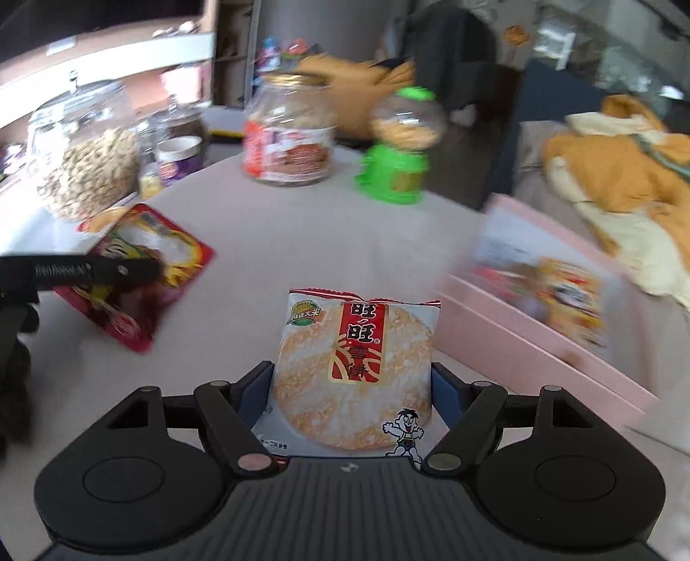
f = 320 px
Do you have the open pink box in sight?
yes

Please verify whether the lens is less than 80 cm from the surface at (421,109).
yes

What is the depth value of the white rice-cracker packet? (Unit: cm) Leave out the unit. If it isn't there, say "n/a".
10.9

